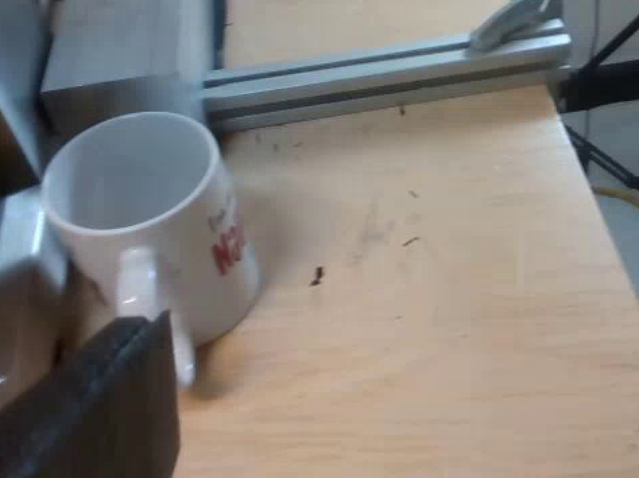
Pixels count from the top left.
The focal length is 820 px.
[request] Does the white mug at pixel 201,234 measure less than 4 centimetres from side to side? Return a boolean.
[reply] false
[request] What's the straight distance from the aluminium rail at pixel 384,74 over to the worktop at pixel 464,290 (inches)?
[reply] approximately 6.3 inches
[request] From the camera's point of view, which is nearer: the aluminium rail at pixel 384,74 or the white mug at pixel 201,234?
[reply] the white mug
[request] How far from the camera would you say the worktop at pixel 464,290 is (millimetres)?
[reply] approximately 430 millimetres
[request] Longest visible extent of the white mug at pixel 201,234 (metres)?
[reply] approximately 0.121 metres
